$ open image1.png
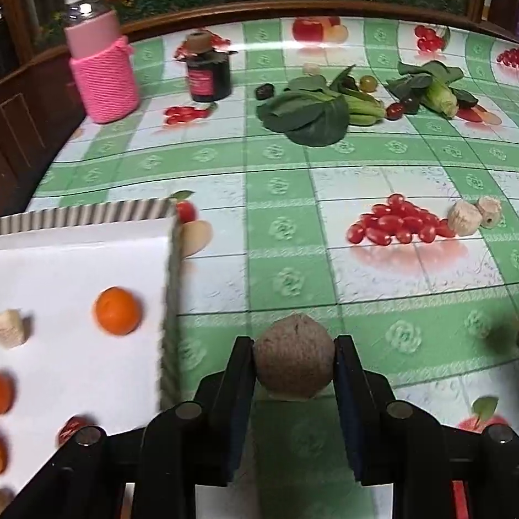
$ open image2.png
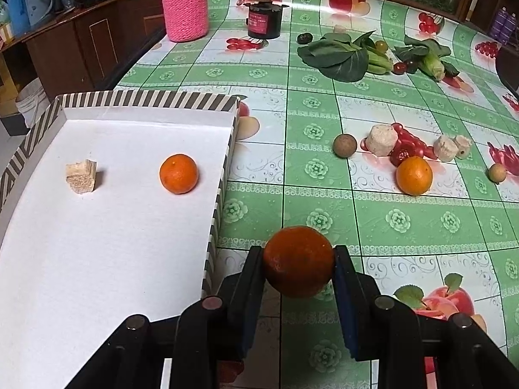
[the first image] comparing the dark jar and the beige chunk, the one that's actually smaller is the beige chunk.
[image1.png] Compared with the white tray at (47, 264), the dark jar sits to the right in the photo.
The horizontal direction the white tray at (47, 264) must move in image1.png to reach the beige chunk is right.
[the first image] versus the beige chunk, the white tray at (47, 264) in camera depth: farther
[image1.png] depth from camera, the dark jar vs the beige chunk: farther
